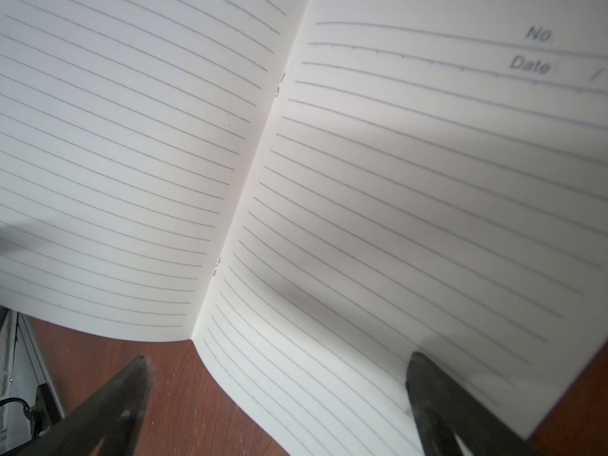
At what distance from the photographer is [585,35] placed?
0.255ft

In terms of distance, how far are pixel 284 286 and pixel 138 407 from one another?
0.071 meters

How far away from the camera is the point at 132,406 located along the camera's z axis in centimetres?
8.0

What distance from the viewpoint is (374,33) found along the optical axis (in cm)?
10.2

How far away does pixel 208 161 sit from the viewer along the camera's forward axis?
13.1 centimetres

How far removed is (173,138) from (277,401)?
0.446 feet

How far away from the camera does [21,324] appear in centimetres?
43.3

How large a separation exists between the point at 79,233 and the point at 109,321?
53 millimetres

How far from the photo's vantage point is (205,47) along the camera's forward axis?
0.380ft

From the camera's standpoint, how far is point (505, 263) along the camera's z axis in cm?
8.8

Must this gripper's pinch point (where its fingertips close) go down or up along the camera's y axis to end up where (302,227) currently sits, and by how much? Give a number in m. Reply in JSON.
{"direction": "up", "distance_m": 0.050}

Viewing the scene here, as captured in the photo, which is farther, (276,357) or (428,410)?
(276,357)

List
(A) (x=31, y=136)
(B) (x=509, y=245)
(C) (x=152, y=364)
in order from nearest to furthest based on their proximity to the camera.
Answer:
1. (B) (x=509, y=245)
2. (A) (x=31, y=136)
3. (C) (x=152, y=364)

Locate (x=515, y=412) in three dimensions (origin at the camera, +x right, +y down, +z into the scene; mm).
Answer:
(66, 54, 88)

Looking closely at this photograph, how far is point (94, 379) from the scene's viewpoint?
10.06 inches

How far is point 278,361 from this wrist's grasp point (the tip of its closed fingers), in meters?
0.039

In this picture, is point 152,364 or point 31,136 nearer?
point 31,136

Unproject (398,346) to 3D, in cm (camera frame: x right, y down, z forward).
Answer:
(3.6, 4.3, 10.4)

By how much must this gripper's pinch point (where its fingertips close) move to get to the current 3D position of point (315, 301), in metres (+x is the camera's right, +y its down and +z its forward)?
(0.013, -0.017, 0.025)

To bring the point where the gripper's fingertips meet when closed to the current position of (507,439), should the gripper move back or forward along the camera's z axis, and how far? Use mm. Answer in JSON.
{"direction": "back", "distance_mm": 31}

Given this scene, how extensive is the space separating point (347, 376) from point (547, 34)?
0.423 feet

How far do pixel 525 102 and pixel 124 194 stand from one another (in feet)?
0.547

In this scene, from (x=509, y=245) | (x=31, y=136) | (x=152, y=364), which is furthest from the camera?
(x=152, y=364)

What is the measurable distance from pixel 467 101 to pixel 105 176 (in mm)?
159

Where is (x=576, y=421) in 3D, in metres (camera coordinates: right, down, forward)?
(0.078, 0.052, 0.082)

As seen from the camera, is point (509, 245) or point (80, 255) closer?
point (509, 245)

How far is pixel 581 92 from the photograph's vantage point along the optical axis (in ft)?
0.257
